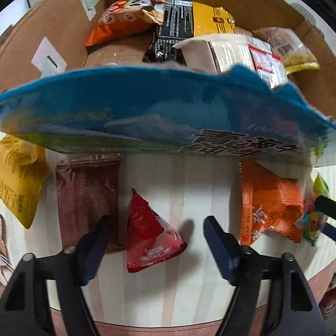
Prompt: distance camera point x=150, y=193
A. 5 inches B. 15 inches C. 3 inches D. 8 inches
Response: A.

Prompt: distance camera the orange packet located at x=269, y=202
A. 2 inches B. 5 inches
Response: B.

Prompt: distance camera the red triangular packet located at x=150, y=238
A. 2 inches B. 4 inches
Response: B.

Prompt: distance camera point x=124, y=249
A. 2 inches B. 4 inches C. 9 inches
Response: B.

Prompt: distance camera the dark red packet located at x=88, y=196
A. 7 inches B. 4 inches
Response: B.

Prompt: distance camera point x=252, y=168
A. 3 inches B. 5 inches
Response: B.

Prompt: What's the camera depth reading for point x=109, y=172?
A. 3 inches B. 5 inches
Response: B.

